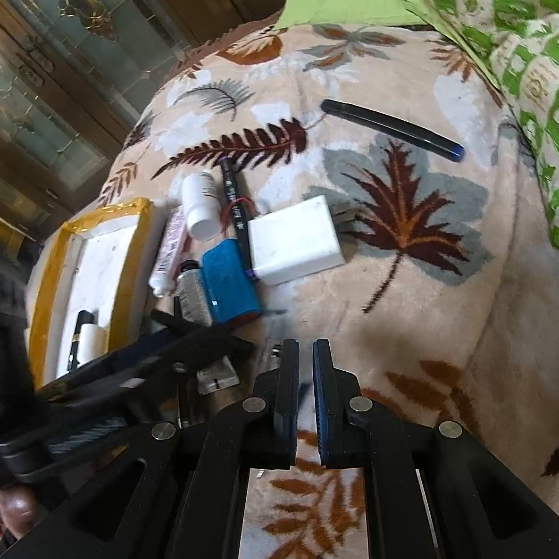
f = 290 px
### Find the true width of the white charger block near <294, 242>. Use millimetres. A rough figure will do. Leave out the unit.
56

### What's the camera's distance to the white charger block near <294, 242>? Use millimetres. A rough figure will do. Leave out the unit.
182

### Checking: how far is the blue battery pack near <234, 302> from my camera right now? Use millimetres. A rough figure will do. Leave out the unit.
197

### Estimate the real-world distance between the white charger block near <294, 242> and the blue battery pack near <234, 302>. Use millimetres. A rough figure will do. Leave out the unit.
59

